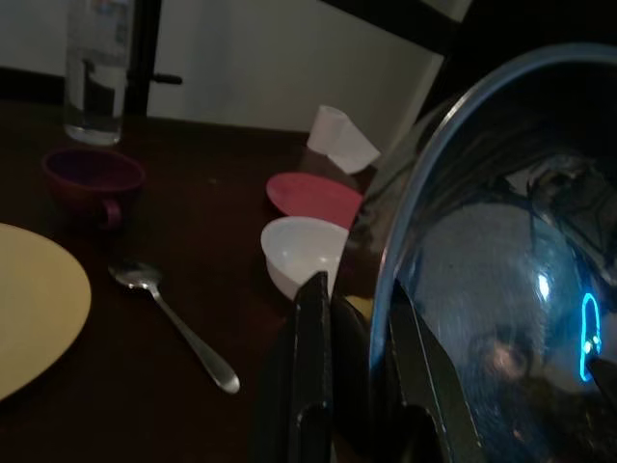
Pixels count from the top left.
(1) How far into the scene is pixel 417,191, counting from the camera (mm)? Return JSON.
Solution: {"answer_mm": 75}
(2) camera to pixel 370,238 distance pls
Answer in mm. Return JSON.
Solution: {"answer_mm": 80}
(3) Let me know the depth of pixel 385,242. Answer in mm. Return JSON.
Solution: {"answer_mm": 75}
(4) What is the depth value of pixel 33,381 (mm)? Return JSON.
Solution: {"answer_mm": 261}
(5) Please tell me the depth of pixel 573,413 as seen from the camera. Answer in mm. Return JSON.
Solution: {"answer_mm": 151}
